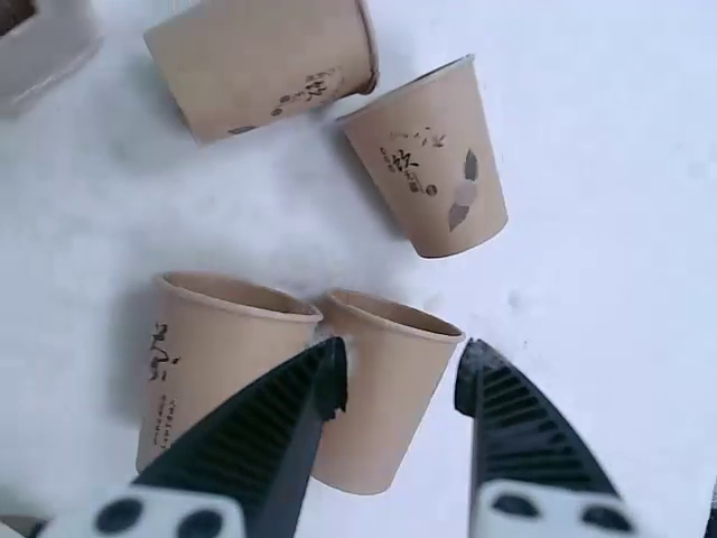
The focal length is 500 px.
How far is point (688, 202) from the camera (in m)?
0.361
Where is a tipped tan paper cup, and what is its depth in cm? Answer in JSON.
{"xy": [387, 430], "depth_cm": 23.0}
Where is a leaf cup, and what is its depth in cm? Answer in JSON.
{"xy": [431, 157], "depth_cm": 22.4}
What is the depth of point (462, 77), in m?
0.217
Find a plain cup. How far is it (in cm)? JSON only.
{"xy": [263, 62], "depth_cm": 20.4}
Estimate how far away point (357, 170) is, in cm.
28.1
